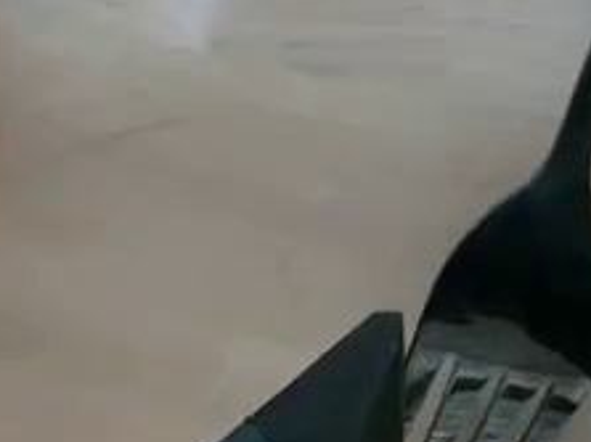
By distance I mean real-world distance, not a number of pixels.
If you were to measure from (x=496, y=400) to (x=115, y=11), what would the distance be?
0.271 feet

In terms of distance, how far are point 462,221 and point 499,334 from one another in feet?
0.057

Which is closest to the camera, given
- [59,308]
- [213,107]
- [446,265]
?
[446,265]

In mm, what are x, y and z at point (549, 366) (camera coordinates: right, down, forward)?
(33, 19, 109)

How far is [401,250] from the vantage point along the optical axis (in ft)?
0.408

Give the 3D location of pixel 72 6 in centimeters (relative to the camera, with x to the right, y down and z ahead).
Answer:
(-3.4, -3.4, 14.4)

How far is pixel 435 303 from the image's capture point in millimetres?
113

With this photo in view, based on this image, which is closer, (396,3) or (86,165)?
(396,3)

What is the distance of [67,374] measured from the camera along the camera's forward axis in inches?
6.38

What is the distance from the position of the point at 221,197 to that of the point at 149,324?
0.027m

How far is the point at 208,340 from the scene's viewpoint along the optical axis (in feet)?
0.476

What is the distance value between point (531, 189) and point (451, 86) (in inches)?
0.77

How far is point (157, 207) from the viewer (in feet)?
0.474

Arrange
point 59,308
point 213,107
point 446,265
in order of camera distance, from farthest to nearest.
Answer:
point 59,308, point 213,107, point 446,265

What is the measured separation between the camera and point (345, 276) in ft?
0.426

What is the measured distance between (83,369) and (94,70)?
0.053 meters

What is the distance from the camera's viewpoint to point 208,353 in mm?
146

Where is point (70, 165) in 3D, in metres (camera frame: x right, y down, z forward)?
(-0.036, -0.009, 0.151)

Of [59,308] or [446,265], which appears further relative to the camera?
[59,308]

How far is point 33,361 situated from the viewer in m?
0.165

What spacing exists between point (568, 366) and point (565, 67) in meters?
0.039

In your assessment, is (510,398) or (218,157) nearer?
(510,398)

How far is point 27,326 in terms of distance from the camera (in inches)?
6.46
